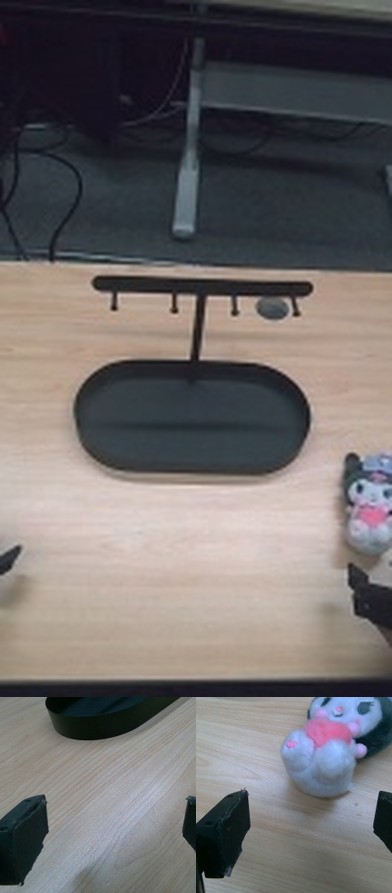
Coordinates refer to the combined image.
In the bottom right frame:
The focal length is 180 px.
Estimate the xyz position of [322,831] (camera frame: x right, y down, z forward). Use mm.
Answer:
(22, 28, 136)

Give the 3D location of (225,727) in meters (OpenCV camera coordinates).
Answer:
(-0.068, -0.067, 0.177)

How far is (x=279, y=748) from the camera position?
167 mm

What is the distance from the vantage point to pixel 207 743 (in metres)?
0.169

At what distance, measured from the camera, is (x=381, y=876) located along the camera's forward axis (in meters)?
0.124

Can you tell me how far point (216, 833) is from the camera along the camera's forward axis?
6.5cm

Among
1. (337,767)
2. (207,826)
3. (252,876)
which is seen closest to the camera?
(207,826)

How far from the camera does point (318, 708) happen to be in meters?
0.135

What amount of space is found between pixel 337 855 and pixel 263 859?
54 mm

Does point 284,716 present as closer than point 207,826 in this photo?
No

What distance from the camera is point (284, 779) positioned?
155mm

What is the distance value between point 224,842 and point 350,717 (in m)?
0.113

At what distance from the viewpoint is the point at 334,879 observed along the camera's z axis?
0.403ft

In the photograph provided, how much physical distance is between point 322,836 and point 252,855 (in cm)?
5.4

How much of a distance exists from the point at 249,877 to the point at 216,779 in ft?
0.279

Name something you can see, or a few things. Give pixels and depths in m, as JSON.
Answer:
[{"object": "plush toy", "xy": [337, 746], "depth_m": 0.102}]

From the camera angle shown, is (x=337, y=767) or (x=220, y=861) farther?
(x=337, y=767)

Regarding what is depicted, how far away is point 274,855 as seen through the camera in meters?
0.129
